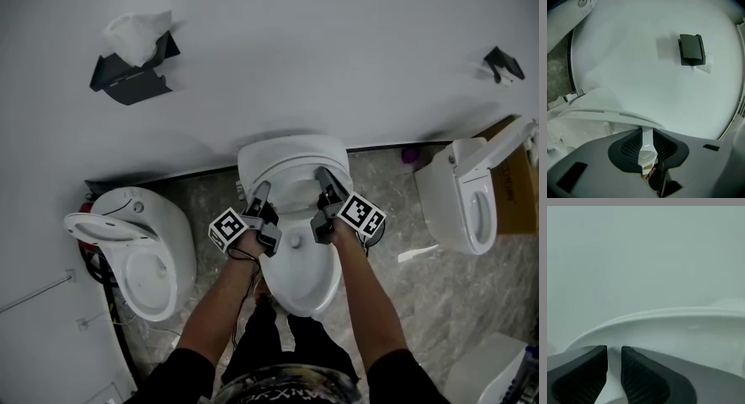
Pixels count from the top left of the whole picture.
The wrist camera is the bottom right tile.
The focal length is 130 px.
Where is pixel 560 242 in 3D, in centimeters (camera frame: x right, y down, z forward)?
(-25.3, -18.4, 29.4)

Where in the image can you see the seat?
(681, 327)

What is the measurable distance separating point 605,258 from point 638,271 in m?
0.106

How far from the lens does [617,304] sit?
15.58 inches

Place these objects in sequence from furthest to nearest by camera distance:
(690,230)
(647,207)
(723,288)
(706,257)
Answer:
(723,288) > (706,257) > (690,230) > (647,207)

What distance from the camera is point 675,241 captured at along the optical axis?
1.207 ft

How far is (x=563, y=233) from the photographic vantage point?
0.287 metres

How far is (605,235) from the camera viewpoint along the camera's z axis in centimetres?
31.9

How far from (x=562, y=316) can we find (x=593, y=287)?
0.503ft

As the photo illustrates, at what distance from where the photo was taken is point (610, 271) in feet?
1.170

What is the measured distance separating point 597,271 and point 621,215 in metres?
0.184

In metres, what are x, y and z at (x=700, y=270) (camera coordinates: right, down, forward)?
(0.185, -0.108, 0.417)

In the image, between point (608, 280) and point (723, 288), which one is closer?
point (608, 280)

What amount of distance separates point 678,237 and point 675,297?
0.191 metres

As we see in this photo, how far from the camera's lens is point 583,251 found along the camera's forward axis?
0.320 m

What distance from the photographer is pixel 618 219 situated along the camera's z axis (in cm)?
31.1

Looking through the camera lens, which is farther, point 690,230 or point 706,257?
point 706,257

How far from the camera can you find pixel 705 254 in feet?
1.320
